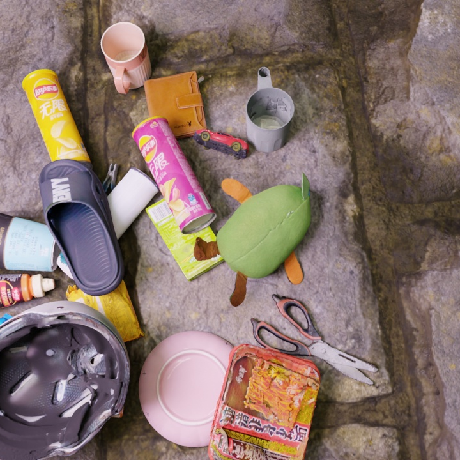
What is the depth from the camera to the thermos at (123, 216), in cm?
105.8
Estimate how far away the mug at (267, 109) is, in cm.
107.2
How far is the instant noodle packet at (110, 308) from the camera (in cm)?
103.0
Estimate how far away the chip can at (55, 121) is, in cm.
112.0
